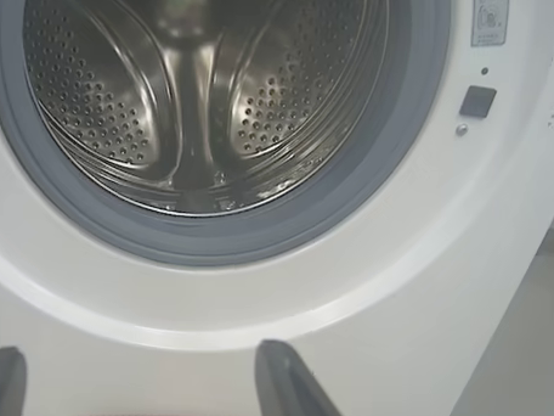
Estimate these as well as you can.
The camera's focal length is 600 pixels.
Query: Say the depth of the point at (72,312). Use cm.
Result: Roughly 47.1 cm from the viewpoint.
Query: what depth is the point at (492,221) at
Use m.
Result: Maybe 0.504 m.
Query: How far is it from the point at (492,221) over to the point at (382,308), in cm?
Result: Close to 10.7 cm.
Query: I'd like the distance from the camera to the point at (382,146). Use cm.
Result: The point at (382,146) sits about 47.8 cm away.
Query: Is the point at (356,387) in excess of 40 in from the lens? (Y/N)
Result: N.
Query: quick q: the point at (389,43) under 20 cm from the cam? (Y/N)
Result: N.
